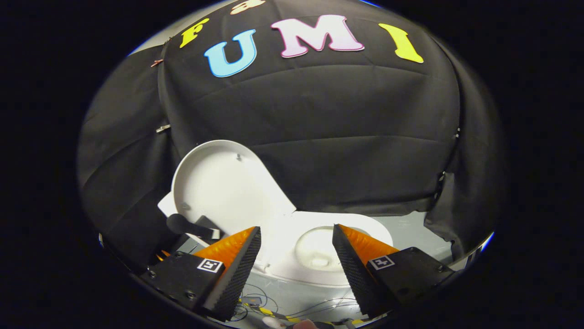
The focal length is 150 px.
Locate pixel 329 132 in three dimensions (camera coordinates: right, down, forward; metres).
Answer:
(0.154, -0.206, 0.669)

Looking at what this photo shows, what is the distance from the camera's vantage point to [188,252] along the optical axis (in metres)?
0.81

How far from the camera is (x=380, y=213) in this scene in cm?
86.4

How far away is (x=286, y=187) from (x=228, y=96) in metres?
0.70

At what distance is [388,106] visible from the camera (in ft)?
1.71

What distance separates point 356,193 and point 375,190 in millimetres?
124

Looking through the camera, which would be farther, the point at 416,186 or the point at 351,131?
the point at 416,186

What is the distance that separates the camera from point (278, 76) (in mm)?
540

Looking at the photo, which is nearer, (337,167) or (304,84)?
(304,84)

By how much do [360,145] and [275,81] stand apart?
0.53 meters

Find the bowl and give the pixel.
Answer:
(315,251)

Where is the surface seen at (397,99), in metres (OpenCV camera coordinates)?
(0.457, -0.367, 0.487)

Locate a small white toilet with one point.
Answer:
(292,265)

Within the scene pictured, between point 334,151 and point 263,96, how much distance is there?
1.523 feet

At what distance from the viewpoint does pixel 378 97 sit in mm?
510

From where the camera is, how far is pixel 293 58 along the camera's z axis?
471mm

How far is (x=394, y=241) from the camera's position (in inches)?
25.75

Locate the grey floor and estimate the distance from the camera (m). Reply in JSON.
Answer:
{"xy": [410, 233], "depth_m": 0.650}

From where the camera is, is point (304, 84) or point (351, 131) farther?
point (351, 131)

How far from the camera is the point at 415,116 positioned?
503mm
